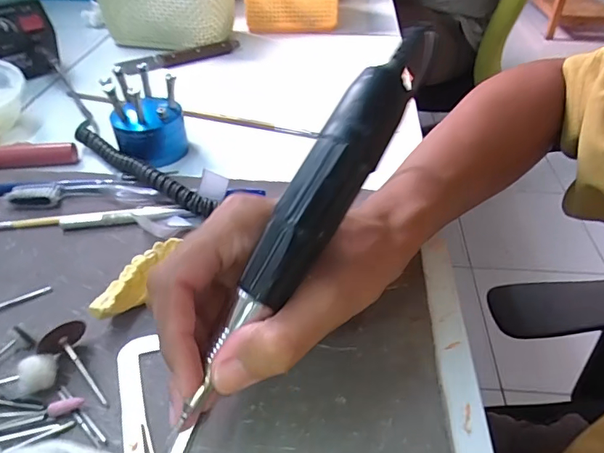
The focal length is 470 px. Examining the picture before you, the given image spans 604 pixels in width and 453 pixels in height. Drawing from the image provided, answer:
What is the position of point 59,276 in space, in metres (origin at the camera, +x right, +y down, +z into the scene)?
(-0.152, 0.032, 0.297)

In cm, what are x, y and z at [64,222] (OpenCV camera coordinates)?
(-16.6, -0.3, 33.1)

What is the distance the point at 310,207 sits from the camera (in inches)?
7.19

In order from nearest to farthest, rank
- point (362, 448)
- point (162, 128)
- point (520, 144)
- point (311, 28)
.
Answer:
point (362, 448), point (520, 144), point (162, 128), point (311, 28)

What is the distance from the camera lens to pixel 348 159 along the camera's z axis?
0.604 ft

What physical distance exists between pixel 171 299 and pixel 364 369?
0.381 feet

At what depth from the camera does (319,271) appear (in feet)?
0.641

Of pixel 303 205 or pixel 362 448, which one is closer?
pixel 303 205

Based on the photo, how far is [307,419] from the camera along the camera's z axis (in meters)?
0.226

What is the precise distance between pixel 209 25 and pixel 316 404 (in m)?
0.484

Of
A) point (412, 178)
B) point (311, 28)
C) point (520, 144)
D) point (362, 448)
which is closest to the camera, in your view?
point (362, 448)

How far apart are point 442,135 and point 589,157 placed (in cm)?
9.5

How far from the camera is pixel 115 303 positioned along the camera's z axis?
25.9cm

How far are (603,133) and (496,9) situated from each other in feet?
3.295

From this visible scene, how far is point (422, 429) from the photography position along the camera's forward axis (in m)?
0.222

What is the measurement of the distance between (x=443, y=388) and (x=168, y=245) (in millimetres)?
173

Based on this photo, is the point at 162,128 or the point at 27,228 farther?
the point at 162,128

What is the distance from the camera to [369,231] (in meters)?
0.222

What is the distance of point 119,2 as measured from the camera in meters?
0.567

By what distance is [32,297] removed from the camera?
282 mm

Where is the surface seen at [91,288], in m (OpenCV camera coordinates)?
(-0.129, 0.038, 0.290)

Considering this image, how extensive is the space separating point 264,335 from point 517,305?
433 mm

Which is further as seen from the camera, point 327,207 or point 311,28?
point 311,28
